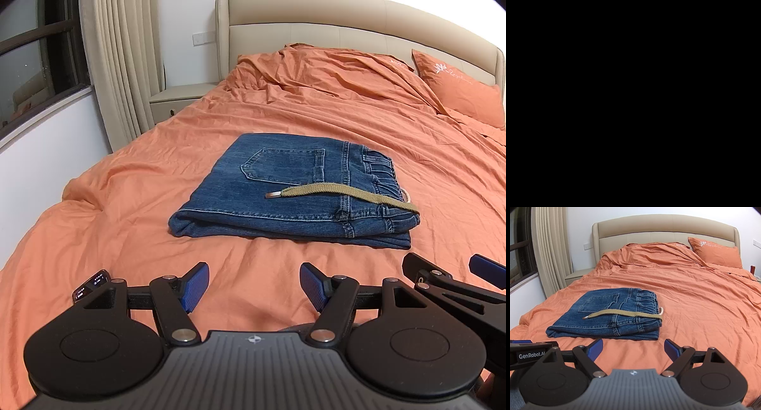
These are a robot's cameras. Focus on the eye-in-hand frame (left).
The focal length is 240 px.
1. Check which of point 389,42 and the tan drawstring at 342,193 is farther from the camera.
point 389,42
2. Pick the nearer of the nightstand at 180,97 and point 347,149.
point 347,149
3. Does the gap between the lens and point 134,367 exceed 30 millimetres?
Yes.
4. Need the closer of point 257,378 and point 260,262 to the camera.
point 257,378
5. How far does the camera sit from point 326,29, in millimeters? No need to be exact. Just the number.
989
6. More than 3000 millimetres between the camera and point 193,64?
No.
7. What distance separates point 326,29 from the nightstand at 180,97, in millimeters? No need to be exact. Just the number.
947
